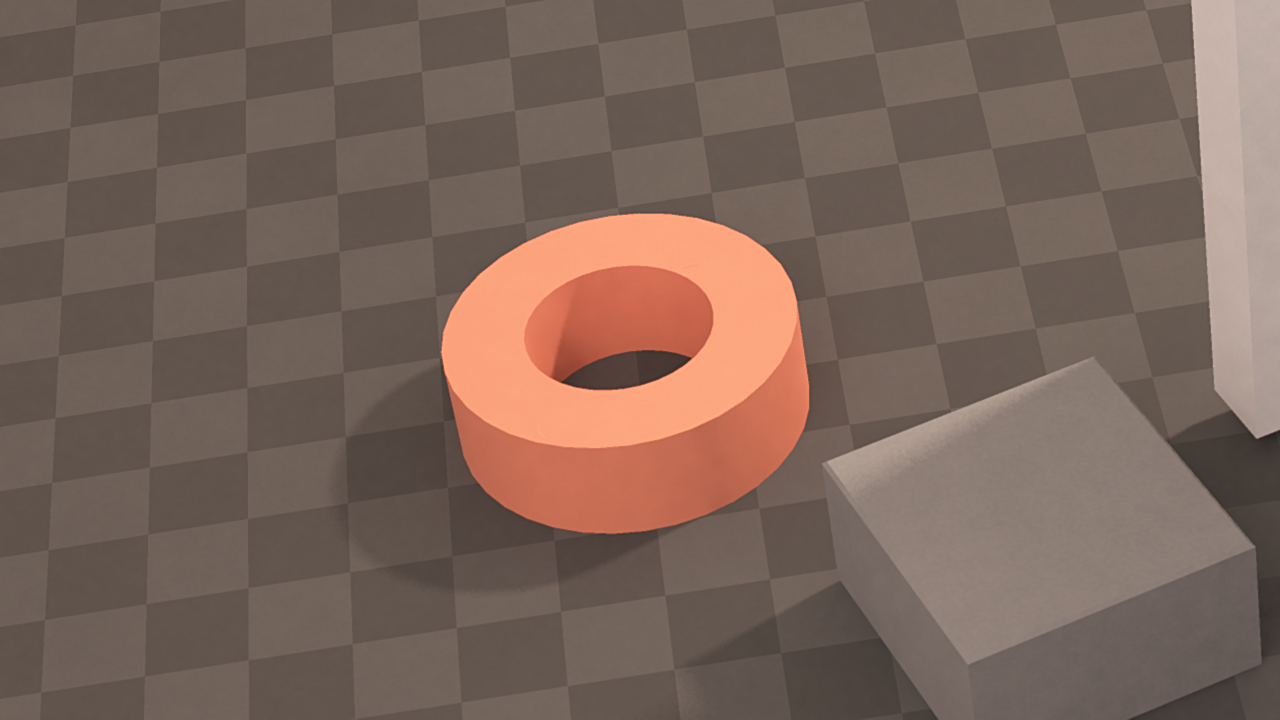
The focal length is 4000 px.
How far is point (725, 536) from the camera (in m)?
0.65
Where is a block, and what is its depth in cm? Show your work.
Pixel: (1044, 557)
Edge pixels: (876, 630), (1213, 497)
Size in pixels = √((1213 - 876)² + (630 - 497)²) = 362 px
Physical size ≈ 5.8 cm
Depth = focal length · physical size / size in pixels = 4000 · 5.8 / 362 = 64.1 cm
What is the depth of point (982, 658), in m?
0.59
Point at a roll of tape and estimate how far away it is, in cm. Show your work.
Pixel: (645, 430)
Edge pixels: (453, 408), (801, 338)
Size in pixels = √((801 - 453)² + (408 - 338)²) = 355 px
Physical size ≈ 5.9 cm
Depth = focal length · physical size / size in pixels = 4000 · 5.9 / 355 = 66.5 cm
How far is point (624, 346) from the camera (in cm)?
69.0
